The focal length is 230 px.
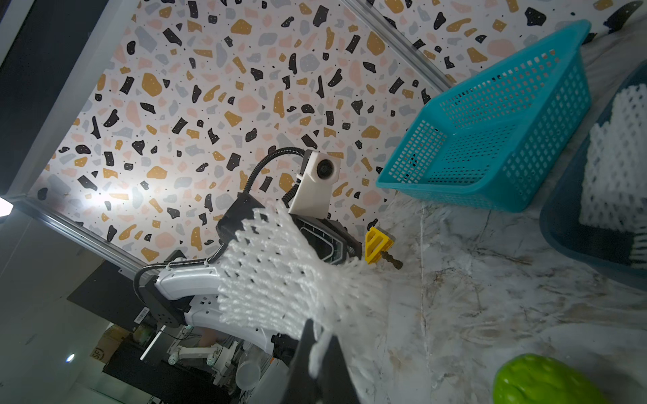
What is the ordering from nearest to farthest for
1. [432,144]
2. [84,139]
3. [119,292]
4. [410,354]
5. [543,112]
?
[543,112]
[410,354]
[432,144]
[84,139]
[119,292]

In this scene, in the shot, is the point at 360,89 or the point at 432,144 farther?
the point at 360,89

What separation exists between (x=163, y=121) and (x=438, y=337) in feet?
2.868

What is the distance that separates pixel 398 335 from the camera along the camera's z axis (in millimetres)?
402

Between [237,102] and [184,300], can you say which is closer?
[184,300]

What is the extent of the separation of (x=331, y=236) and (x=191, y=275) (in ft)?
1.084

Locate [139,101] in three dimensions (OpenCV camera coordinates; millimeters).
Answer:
(-556, -286, 700)

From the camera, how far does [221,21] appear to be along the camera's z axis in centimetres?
68.2

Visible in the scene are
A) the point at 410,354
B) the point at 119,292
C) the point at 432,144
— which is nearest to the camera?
the point at 410,354

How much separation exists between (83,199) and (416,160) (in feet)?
3.320

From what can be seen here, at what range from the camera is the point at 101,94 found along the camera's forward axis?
68.9cm

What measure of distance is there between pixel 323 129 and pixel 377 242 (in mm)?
381

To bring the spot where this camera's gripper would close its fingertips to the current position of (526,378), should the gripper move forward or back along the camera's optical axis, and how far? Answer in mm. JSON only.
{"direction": "forward", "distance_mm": 91}

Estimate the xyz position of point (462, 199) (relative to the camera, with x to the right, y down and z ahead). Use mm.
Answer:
(246, -1, 388)

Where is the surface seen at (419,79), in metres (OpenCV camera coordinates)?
(0.328, -0.370, 0.741)

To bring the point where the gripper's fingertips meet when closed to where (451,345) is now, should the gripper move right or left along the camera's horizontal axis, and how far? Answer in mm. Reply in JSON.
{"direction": "right", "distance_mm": 184}

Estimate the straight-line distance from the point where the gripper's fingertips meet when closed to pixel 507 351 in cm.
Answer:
29.1

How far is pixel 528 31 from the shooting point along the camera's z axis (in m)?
0.471

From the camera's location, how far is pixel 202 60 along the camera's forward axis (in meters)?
0.697

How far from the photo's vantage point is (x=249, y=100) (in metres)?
0.723

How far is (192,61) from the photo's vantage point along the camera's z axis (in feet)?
2.282

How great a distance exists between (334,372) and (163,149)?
0.850 meters

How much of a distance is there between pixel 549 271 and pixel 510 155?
135 mm

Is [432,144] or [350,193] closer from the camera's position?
[432,144]

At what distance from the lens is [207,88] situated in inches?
27.95

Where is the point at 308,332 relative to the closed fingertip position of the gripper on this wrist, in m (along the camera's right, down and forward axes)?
(-0.005, -0.006, -0.013)

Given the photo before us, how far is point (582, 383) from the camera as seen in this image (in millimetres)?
174
